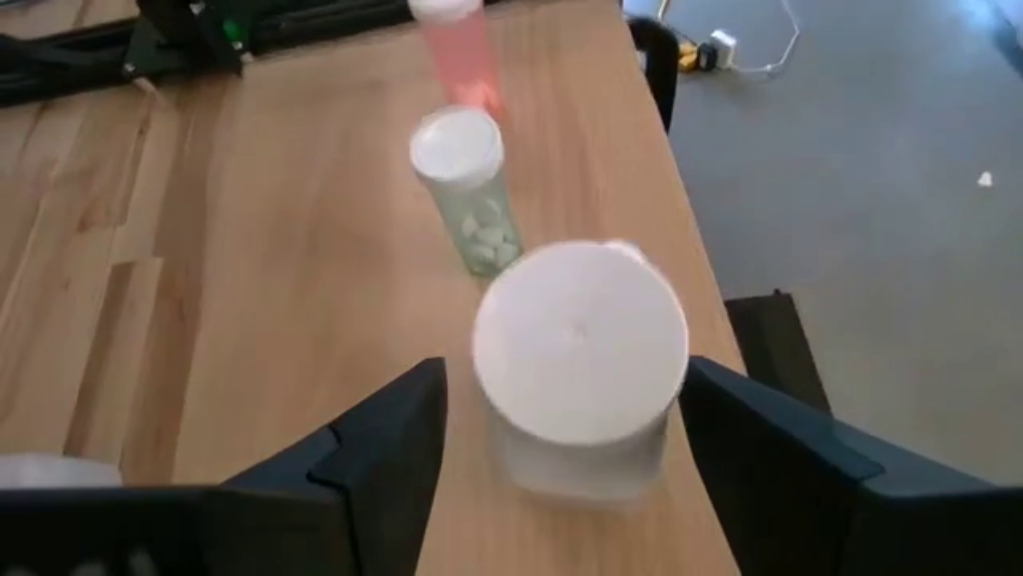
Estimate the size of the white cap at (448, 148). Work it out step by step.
Physical span ≈ 2.7 cm
Edge pixels: (409, 148), (502, 148)
Span in pixels = 502 - 409 = 93 px
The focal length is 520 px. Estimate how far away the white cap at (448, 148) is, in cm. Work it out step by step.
Depth = focal length * physical span / span in pixels = 520 * 2.7 / 93 = 15.1 cm
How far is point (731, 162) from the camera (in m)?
1.416
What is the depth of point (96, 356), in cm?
37.8
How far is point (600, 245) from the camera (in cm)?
10.0
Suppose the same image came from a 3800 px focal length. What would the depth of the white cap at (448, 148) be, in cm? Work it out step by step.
Depth = focal length * physical span / span in pixels = 3800 * 2.7 / 93 = 110.3 cm
